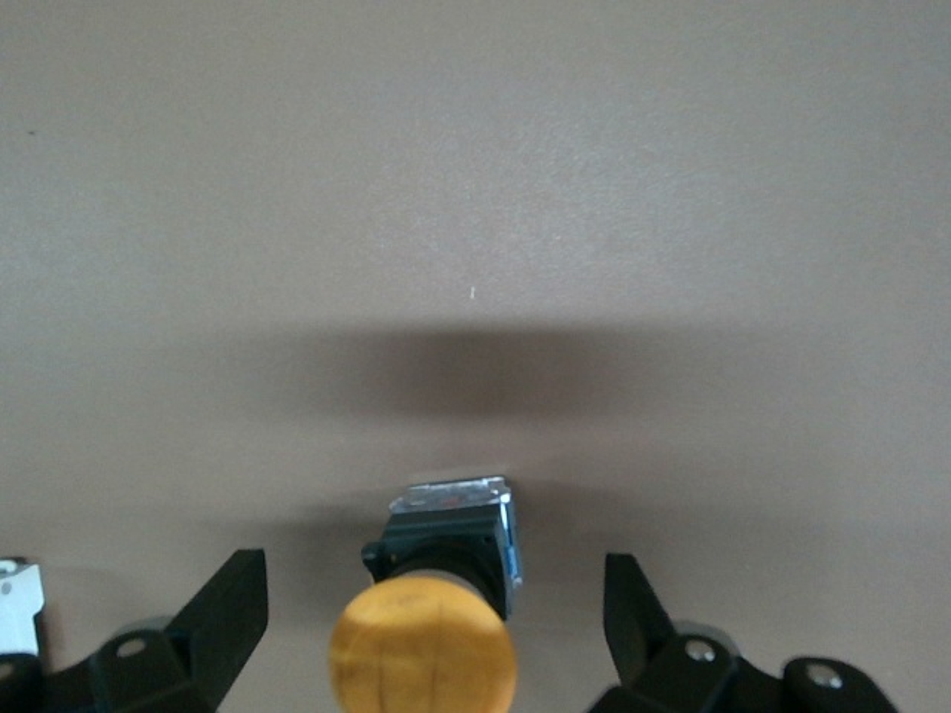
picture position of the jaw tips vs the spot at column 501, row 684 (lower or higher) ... higher
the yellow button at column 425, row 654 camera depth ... 0.114 metres
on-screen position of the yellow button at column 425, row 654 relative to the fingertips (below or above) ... below
